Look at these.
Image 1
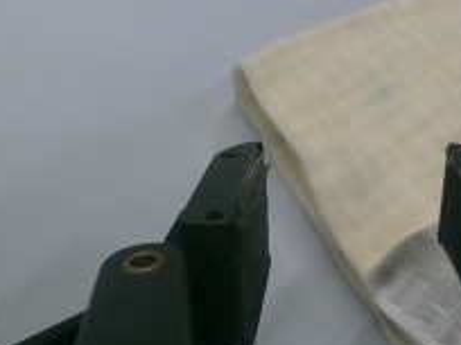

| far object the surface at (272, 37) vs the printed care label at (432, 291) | the surface at (272, 37) |
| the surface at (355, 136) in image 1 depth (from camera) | 17.7 cm |
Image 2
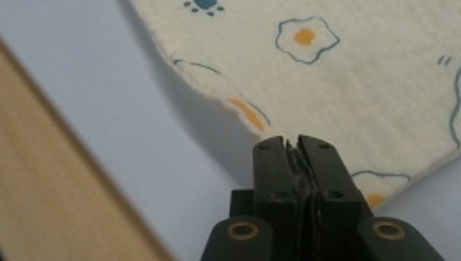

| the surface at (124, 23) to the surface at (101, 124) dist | 6.3 cm |
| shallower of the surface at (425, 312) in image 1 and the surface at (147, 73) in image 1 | the surface at (425, 312) in image 1 |
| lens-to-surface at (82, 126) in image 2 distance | 17.7 cm |
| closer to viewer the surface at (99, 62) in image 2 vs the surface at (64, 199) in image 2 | the surface at (64, 199) in image 2 |
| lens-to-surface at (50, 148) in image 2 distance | 18.0 cm |
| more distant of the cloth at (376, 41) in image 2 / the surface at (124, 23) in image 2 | the surface at (124, 23) in image 2 |
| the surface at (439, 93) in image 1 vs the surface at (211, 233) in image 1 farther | the surface at (439, 93) in image 1 |
